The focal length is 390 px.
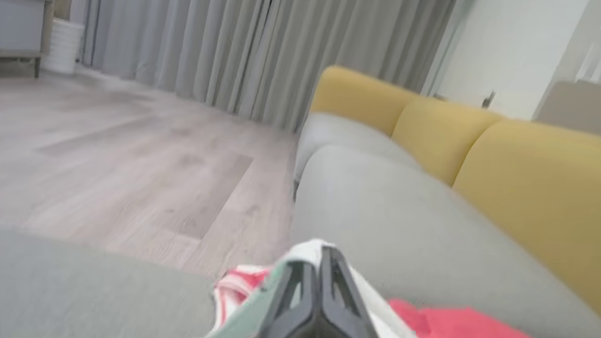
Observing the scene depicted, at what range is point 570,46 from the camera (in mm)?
1653

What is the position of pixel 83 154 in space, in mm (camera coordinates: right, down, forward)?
(-857, -54, 1571)

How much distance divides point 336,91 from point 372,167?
165.9cm

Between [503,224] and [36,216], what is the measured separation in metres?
1.334

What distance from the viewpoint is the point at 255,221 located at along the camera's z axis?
146.4 cm

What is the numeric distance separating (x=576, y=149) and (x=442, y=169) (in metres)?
0.703

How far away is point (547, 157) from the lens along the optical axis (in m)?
1.082

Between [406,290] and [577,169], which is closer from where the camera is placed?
[406,290]

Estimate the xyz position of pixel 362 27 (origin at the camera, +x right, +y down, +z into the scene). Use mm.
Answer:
(531, -1198, 3477)

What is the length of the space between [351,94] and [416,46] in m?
1.153

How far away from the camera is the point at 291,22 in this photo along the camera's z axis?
3474 mm

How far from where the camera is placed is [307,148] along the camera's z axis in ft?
5.966

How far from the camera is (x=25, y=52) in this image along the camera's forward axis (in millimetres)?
2354

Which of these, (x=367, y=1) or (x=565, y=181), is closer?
(x=565, y=181)

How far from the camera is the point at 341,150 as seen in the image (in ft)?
4.665

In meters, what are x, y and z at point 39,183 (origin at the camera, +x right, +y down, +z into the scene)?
(-0.814, 0.045, 1.223)

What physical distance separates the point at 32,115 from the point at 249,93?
6.507 ft

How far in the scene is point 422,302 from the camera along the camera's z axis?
0.532 meters

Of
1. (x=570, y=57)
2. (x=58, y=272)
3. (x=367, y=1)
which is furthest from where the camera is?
(x=367, y=1)

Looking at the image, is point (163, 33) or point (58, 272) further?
point (163, 33)

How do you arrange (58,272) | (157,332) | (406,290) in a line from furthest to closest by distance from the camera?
(406,290) > (58,272) > (157,332)

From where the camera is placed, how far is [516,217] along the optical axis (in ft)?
3.610

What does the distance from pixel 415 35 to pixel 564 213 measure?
2.877 meters
